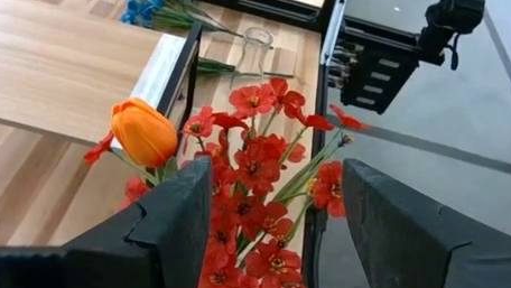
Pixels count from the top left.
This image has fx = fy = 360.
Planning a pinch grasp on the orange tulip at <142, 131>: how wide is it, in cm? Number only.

3.0

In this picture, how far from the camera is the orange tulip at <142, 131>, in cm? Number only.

20.9

